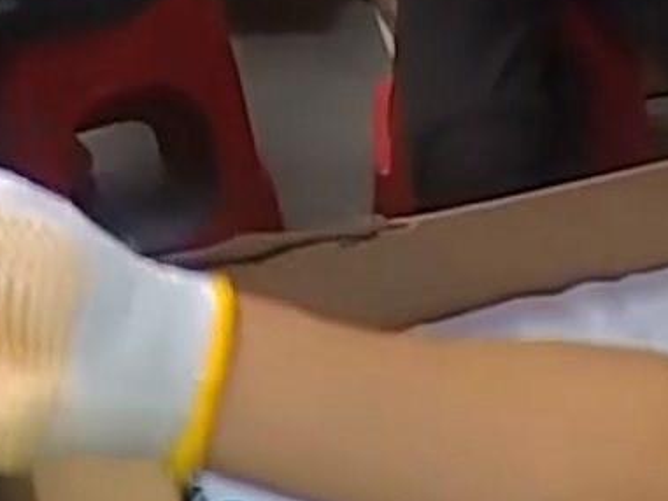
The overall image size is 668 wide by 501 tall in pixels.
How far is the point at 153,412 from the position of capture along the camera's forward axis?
1.383ft

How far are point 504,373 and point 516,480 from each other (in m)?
0.039

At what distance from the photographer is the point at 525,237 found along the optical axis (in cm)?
114.4

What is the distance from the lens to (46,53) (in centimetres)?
144.5

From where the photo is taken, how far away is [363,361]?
1.478 feet

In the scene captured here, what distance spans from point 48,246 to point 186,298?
0.189 ft

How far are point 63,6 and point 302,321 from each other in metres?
0.998

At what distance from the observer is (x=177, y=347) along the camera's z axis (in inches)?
17.04

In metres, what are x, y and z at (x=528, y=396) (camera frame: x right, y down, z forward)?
(0.072, 0.054, 0.464)

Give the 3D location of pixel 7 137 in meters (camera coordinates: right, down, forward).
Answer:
(-0.414, -0.145, 1.585)

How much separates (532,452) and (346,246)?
636 millimetres

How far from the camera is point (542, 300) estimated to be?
3.962ft

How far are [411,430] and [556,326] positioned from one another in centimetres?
75.2

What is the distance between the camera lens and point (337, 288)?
113.3 cm

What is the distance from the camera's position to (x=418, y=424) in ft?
1.495

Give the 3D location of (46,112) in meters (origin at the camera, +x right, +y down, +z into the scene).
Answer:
(-0.361, -0.174, 1.565)

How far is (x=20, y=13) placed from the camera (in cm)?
134.2

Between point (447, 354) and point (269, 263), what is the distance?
0.634 meters
